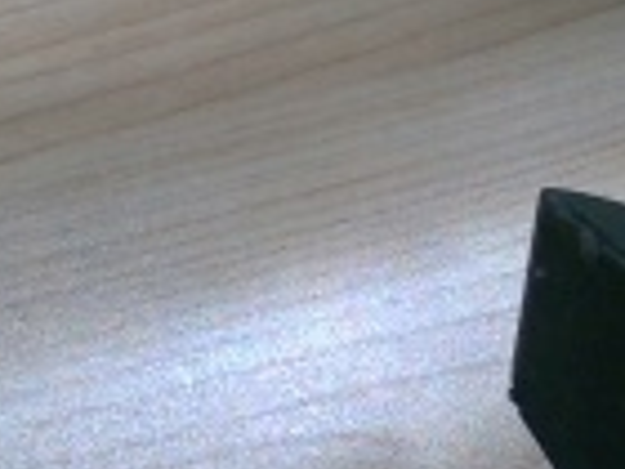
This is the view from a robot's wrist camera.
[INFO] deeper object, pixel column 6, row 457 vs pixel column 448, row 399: Pixel column 448, row 399.
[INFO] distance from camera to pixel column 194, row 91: 14 centimeters.
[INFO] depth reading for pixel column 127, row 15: 15 centimeters.
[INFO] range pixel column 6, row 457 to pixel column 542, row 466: 7 centimeters.
